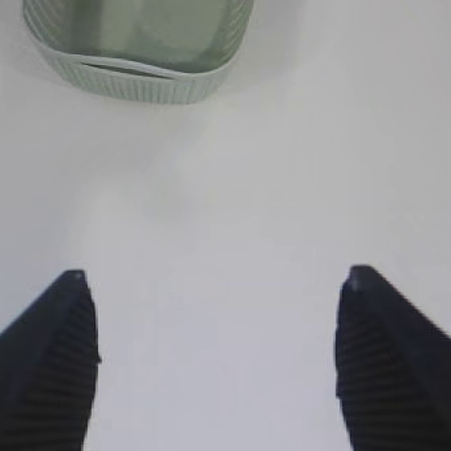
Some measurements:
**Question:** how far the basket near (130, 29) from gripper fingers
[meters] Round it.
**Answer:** Approx. 0.42 m.

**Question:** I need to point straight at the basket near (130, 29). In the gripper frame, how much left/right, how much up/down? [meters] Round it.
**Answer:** Left: 0.06 m and down: 0.06 m.

